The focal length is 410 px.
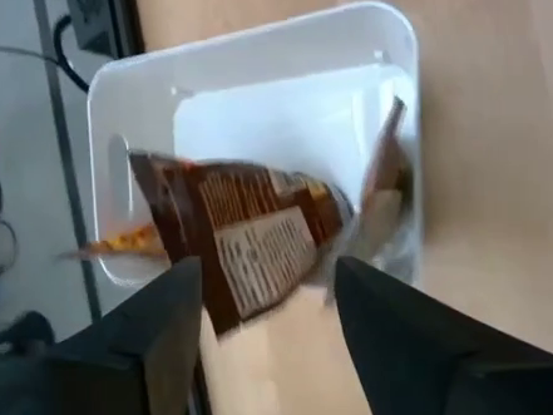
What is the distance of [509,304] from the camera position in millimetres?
239

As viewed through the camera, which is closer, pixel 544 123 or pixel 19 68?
pixel 544 123

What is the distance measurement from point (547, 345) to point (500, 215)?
0.073 meters

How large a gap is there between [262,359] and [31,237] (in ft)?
5.870

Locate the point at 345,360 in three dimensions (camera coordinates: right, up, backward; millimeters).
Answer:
(45, -103, -279)

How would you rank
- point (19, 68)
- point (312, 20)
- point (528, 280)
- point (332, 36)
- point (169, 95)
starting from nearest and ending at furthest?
point (312, 20) → point (332, 36) → point (528, 280) → point (169, 95) → point (19, 68)

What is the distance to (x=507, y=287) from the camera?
0.783 feet

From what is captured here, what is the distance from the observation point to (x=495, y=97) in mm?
234

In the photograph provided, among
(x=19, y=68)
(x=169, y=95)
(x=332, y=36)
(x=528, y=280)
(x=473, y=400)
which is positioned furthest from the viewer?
(x=19, y=68)

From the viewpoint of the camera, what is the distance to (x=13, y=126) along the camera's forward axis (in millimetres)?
1719

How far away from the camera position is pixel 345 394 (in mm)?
280

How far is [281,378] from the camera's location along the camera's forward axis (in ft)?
0.980

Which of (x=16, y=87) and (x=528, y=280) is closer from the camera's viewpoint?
(x=528, y=280)

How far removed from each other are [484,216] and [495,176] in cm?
2.3

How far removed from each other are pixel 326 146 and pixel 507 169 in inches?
3.96

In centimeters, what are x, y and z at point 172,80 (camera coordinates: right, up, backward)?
(-7.2, 8.7, -27.3)

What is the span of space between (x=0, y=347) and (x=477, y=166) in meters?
1.977

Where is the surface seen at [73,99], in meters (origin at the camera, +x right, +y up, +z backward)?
(-0.812, 0.432, -1.541)

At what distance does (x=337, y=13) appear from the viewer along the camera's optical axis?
18.3 centimetres

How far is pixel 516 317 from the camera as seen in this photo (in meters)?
0.238

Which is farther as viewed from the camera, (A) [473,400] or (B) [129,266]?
(B) [129,266]

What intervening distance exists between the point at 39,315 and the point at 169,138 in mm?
1827

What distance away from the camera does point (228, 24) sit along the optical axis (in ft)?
0.967
